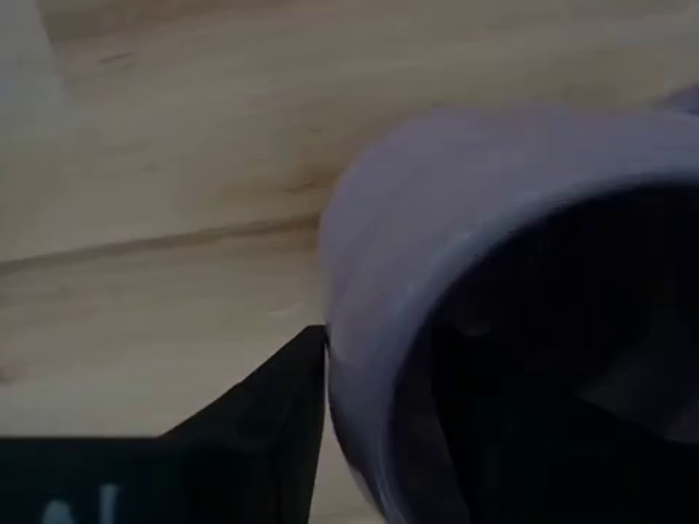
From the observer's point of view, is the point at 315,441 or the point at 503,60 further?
the point at 503,60

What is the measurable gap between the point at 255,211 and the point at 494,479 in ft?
0.391

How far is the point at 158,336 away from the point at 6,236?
0.062m

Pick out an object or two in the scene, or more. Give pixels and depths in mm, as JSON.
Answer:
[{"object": "lilac mug", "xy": [529, 277], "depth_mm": 158}]

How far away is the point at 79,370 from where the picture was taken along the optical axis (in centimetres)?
17.8

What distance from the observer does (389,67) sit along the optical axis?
0.154 metres

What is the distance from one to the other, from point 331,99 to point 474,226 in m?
0.095

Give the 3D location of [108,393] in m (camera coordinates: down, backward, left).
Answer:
(0.052, -0.183, 0.095)

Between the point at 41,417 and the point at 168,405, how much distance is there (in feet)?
0.165

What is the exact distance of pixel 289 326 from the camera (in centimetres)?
18.0

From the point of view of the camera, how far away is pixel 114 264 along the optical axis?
0.546 ft

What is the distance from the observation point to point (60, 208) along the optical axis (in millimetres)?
158

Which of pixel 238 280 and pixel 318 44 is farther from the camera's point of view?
pixel 238 280

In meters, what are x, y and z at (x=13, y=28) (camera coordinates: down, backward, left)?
(-0.071, -0.140, 0.102)

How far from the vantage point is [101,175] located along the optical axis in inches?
6.15

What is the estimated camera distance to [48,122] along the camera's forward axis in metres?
0.150

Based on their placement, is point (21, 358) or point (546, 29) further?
point (21, 358)

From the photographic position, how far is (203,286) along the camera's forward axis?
17.2 centimetres
